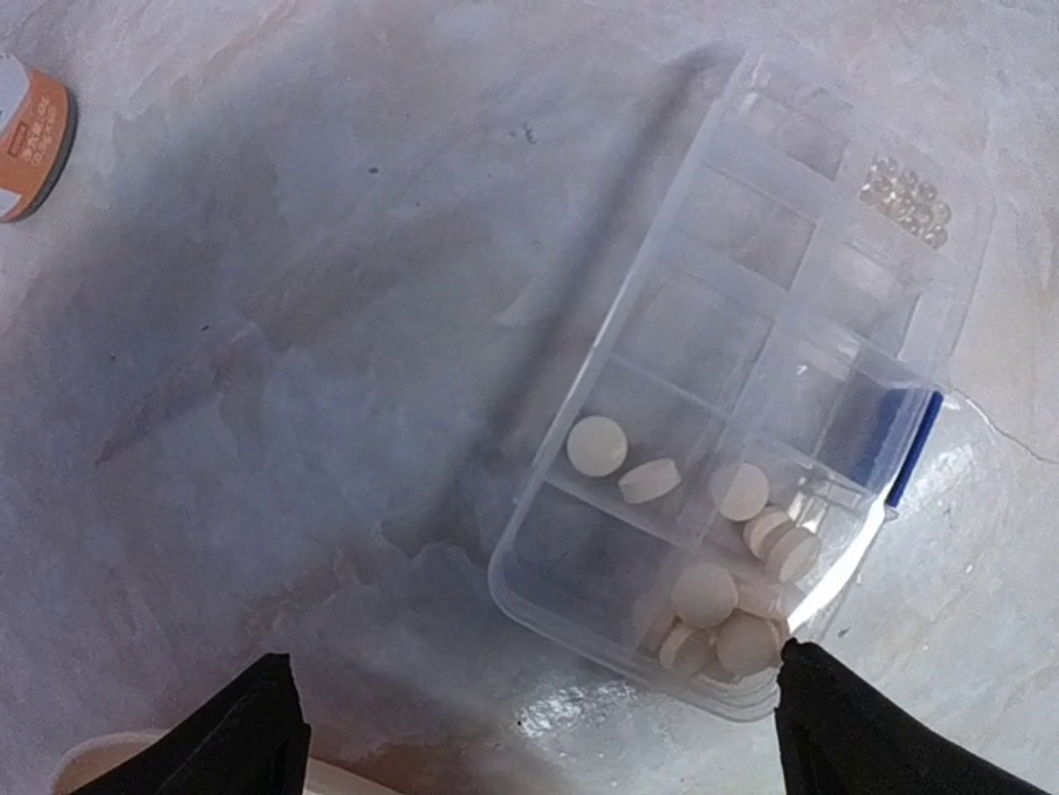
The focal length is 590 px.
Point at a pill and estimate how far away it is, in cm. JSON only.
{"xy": [598, 446], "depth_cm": 12.3}
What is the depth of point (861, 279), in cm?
11.7
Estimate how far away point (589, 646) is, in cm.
12.3
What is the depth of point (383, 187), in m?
0.127
